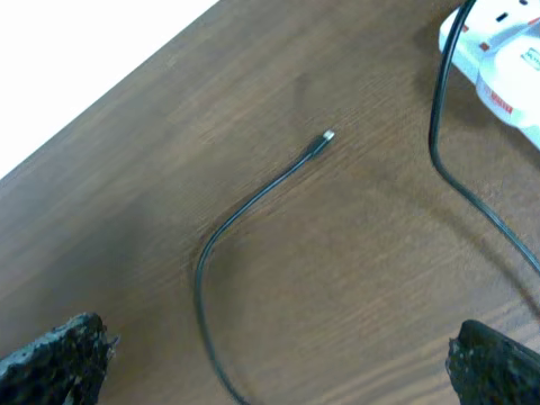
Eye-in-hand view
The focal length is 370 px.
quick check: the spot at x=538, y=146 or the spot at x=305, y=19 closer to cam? spot at x=538, y=146
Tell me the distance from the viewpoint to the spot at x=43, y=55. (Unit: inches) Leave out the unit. 14.6
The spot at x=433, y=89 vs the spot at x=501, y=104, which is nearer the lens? spot at x=501, y=104
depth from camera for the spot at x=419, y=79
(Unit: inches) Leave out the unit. 11.8
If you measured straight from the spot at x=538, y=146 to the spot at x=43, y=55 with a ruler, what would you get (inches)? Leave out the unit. 17.6
